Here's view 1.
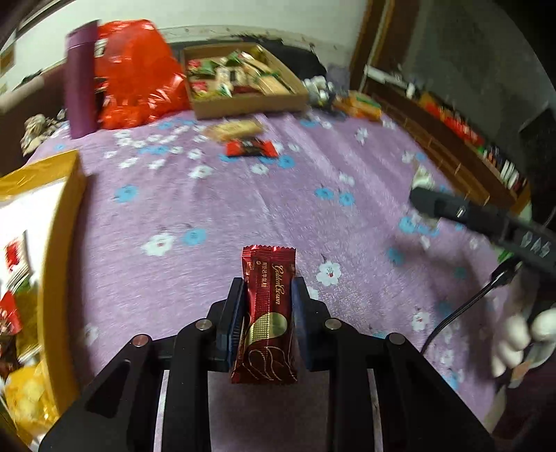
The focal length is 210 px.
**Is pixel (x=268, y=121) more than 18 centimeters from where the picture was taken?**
Yes.

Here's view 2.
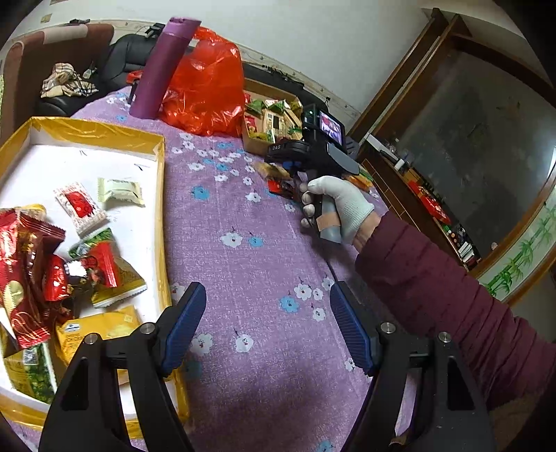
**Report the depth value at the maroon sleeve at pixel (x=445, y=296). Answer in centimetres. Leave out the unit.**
17.4

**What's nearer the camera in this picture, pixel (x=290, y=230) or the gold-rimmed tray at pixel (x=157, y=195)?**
gold-rimmed tray at pixel (x=157, y=195)

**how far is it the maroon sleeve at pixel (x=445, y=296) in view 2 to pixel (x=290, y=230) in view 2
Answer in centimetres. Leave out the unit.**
23.6

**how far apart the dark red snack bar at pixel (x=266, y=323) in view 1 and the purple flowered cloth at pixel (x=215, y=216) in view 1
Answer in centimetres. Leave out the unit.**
11.3

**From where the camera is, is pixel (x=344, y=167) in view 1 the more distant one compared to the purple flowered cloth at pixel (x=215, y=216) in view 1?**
Yes.

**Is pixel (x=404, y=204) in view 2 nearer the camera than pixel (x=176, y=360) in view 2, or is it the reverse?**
pixel (x=176, y=360) in view 2

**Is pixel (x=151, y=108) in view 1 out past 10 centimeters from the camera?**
Yes.

